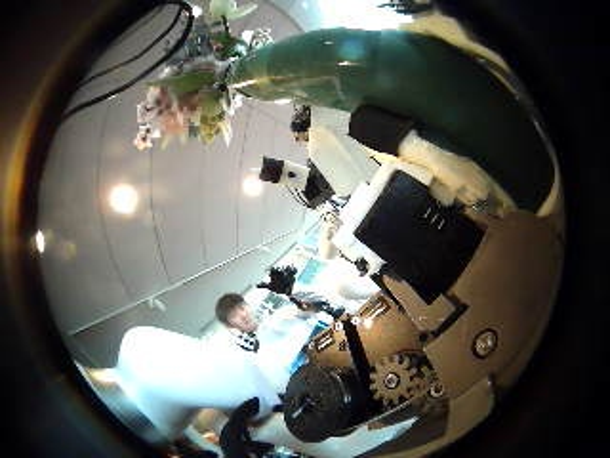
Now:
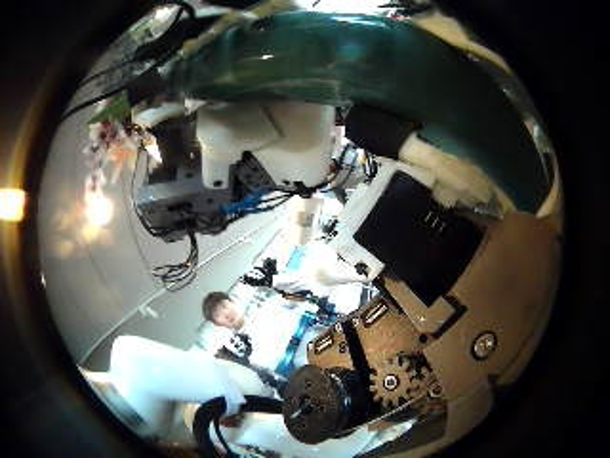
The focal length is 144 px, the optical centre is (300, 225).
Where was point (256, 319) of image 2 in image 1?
[268, 325]
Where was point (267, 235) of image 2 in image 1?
[284, 246]
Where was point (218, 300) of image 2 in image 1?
[234, 301]
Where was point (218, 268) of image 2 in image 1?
[234, 271]
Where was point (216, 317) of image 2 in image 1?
[231, 318]
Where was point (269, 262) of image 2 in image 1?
[289, 270]
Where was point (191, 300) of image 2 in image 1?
[203, 299]
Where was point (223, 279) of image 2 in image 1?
[240, 282]
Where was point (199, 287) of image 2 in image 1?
[214, 287]
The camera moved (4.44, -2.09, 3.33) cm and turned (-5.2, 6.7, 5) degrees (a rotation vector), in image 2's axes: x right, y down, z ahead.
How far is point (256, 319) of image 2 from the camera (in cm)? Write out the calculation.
Same point in image 1: (268, 325)
Lens distortion: too large to triangulate
Depth by eye ≈ 73.1 cm
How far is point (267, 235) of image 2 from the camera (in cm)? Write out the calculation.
Same point in image 1: (284, 246)
Lens distortion: small
Without the rotation = (284, 246) rotated by (5.2, -6.7, -5) degrees = (268, 235)
Disparity in x = 268 - 267 = 1 px, too small to triangulate
Depth by eye ≈ 346.8 cm
